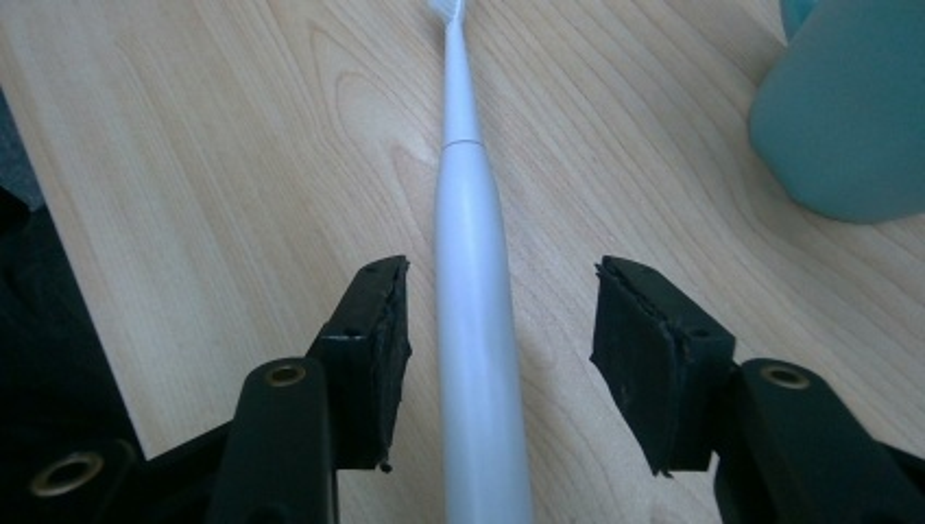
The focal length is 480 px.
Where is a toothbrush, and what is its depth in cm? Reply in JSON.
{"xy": [487, 468], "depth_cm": 13.4}
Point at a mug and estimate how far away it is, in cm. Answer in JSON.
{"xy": [836, 118], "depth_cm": 13.8}
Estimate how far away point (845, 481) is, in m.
0.050
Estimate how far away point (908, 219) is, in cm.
16.9
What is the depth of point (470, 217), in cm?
16.1
